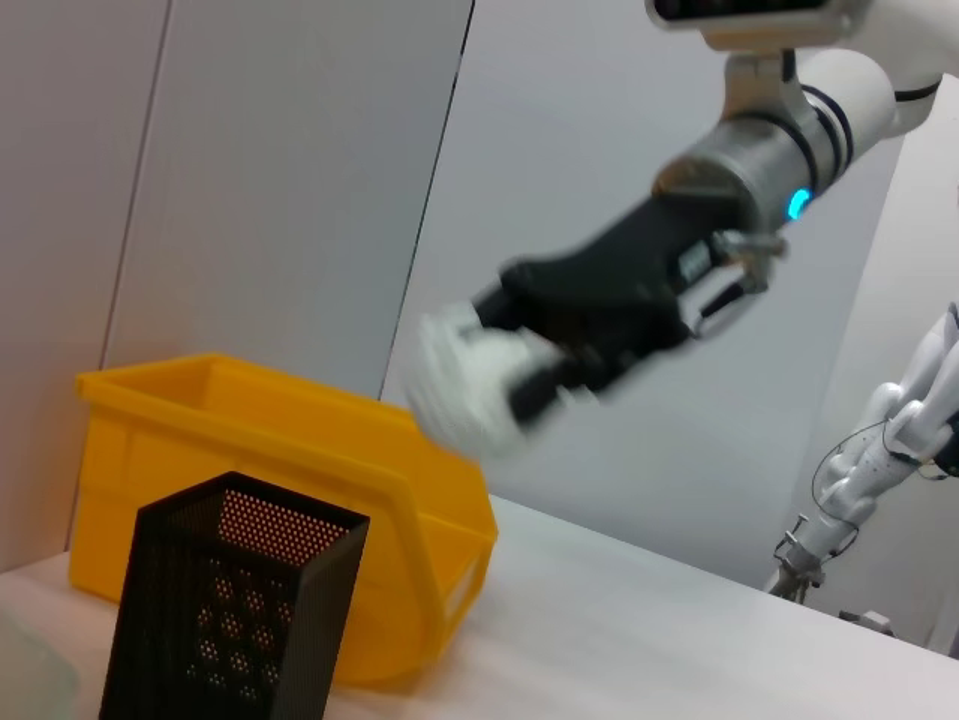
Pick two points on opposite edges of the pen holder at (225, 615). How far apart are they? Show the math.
Physical size ≈ 9.6 cm
Edge pixels: (123, 587), (343, 628)
Size in pixels = √((343 − 123)² + (628 − 587)²) = 224 px
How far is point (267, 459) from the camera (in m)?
0.46
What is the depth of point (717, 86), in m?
0.82
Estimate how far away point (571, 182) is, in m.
0.86
